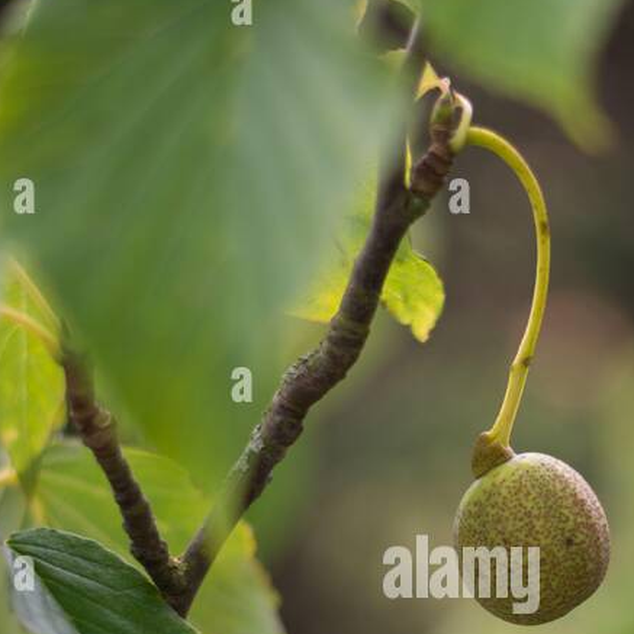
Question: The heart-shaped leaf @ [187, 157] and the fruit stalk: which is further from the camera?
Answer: The fruit stalk.

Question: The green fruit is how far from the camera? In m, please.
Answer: 0.521 meters.

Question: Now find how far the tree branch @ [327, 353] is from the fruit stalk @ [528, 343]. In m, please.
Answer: 0.040 meters.

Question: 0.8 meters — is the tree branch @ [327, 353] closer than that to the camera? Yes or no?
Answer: Yes.

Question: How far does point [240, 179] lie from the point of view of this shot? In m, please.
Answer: 0.398 meters.

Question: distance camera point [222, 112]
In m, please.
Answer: 0.405 meters.

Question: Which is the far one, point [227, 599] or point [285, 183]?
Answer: Point [227, 599].

